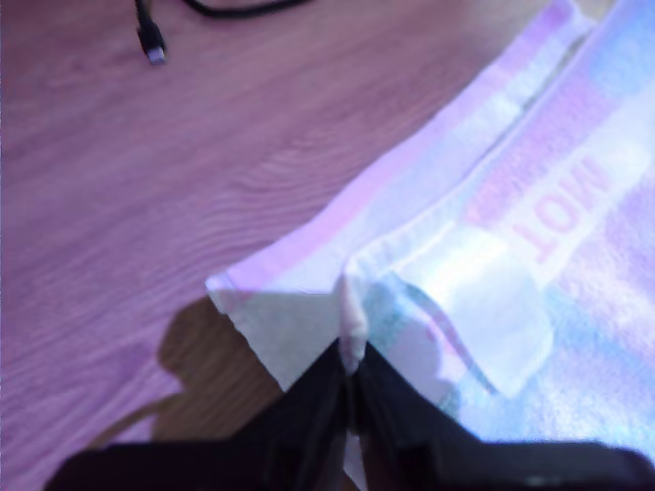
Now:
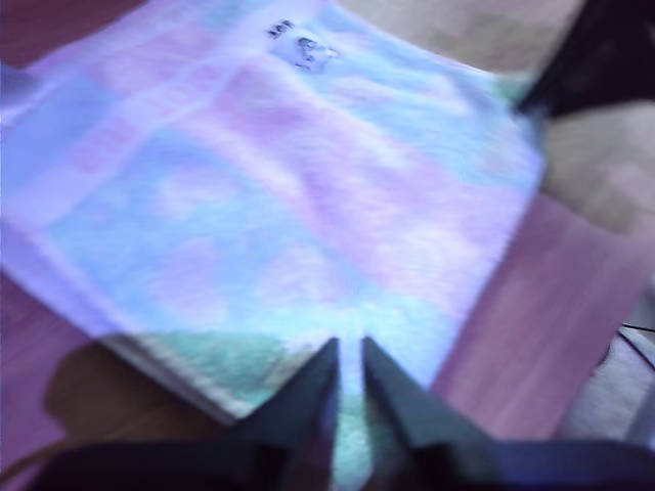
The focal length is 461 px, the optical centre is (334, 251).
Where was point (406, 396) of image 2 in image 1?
on the gripper
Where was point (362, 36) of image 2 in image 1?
out of view
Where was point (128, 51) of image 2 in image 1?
[448, 156]
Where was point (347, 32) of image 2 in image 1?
out of view
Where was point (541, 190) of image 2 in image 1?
out of view
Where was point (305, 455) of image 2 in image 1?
on the gripper
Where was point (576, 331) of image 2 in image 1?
out of view
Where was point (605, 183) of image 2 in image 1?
out of view
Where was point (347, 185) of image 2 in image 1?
out of view
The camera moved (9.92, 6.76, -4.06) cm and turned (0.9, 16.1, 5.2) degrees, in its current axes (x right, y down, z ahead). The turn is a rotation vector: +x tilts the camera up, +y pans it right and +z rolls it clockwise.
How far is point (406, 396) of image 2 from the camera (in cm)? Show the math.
In image 1: it moves with the camera, so can't triangulate
Depth by eye ≈ 9.5 cm
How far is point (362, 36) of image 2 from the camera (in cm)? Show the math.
In image 1: out of view, so can't triangulate
Depth by eye ≈ 28.9 cm
